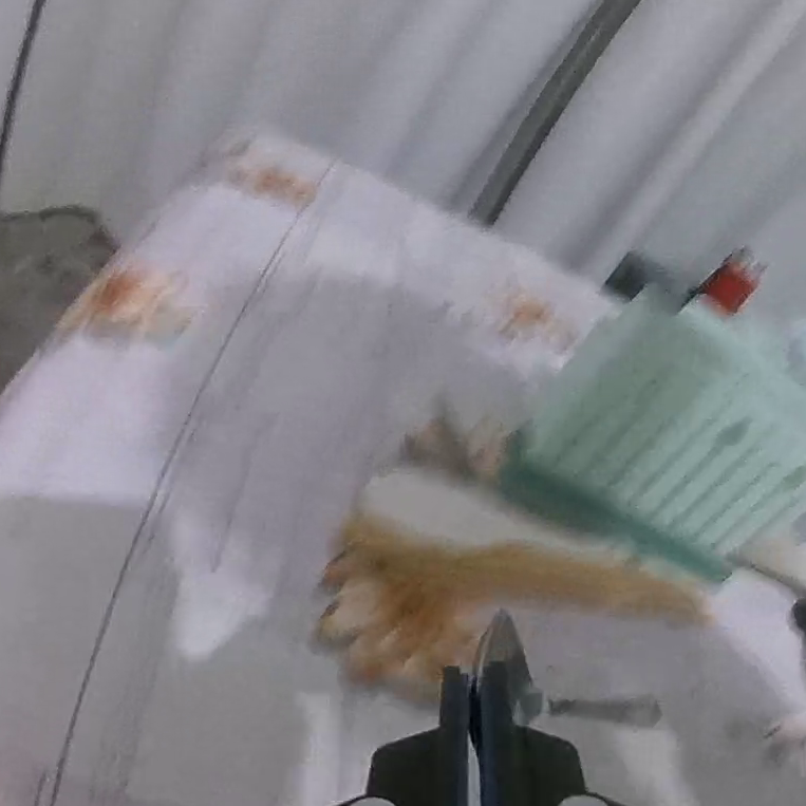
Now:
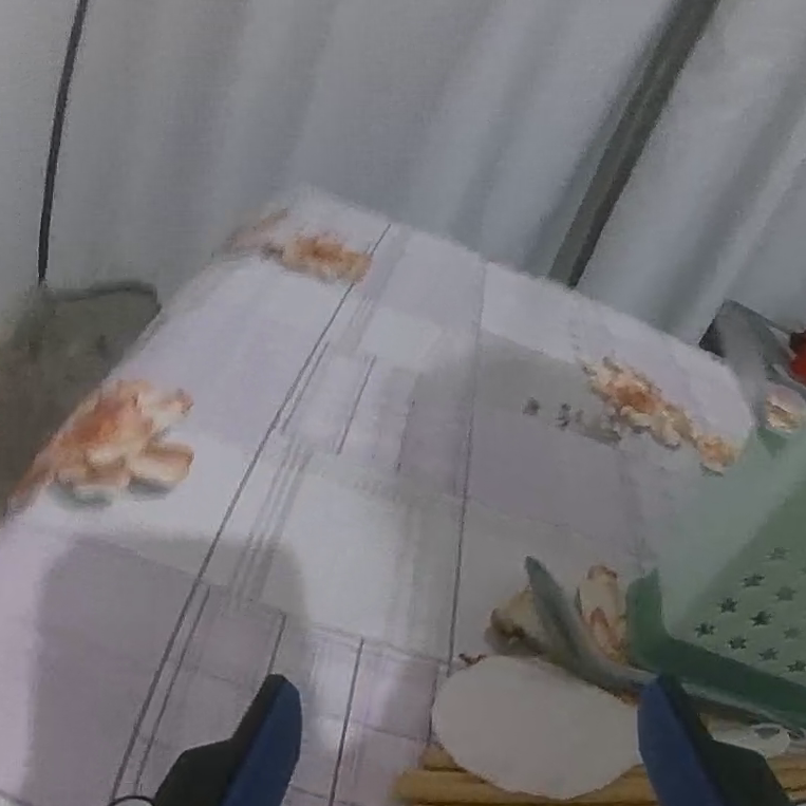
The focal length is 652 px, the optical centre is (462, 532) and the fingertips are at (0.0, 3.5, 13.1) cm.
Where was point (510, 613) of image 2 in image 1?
[420, 438]
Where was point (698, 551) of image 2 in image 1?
[555, 405]
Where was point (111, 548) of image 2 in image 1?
[133, 373]
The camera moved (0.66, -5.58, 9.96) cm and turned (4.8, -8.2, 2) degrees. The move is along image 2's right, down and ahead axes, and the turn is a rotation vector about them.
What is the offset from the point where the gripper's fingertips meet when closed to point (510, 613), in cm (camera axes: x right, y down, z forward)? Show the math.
Same point in image 1: (420, 438)
Lens distortion: small
With the camera's turn undone = (420, 438) rotated by (-4.8, 8.2, -2) degrees = (511, 493)
Shift in y = 493 − 613 = -120 px
Pixels from centre = 493 − 532 = -39 px
Depth = (focal length × move down − pixels from centre × move ahead) / shift = (652 × (-5.58) − (-39) × 9.96) / (-120) = (-3638.16 − (-388.44)) / (-120) = -3249.72 / (-120) = 27.1 cm
Right of the camera = (x − centre x) × depth / focal length = (510 − 462) × 27.1 / 652 = 2.0 cm
Down from the camera = (y − centre y) × depth / focal length = (613 − 532) × 27.1 / 652 = 3.4 cm
From the fingertips = (right, down, depth) − fingertips = (2.0, 3.4, 27.1) − (0.0, 3.5, 13.1) = (2.0, -0.1, 14.0) cm
Between the fingers? no
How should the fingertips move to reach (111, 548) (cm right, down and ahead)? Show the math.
Same point in image 1: (133, 373)
Lens distortion: too large to triangulate
Estimated depth ≈ 21.5 cm
Right of the camera ≈ -12.9 cm
Down from the camera ≈ 0.6 cm
From the fingertips = (right, down, depth) − fingertips = (-12.9, 0.6, 21.5) − (0.0, 3.5, 13.1) = (-12.9, -2.9, 8.4) cm
Between the fingers? no
